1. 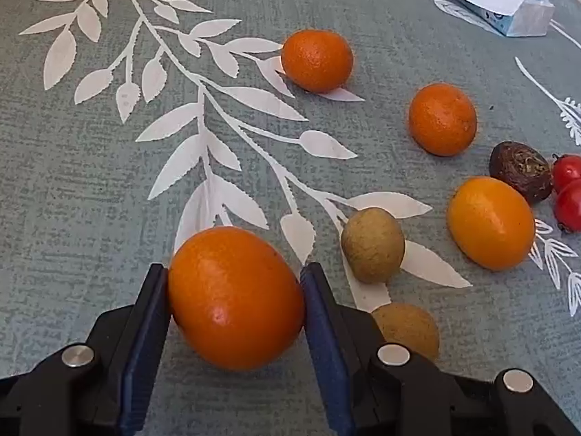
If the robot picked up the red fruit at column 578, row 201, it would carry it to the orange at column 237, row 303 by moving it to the left in the frame.
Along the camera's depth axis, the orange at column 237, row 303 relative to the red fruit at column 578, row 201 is closer.
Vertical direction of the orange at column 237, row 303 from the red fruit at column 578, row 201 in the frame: down
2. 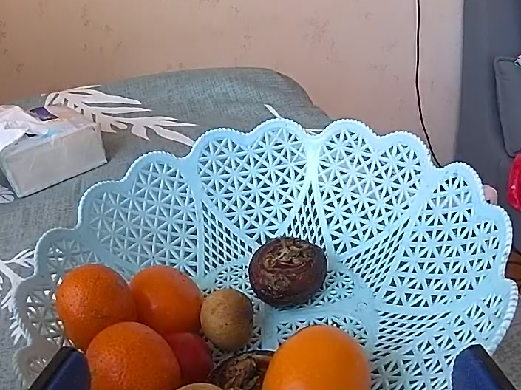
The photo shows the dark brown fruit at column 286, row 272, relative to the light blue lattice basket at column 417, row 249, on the left.
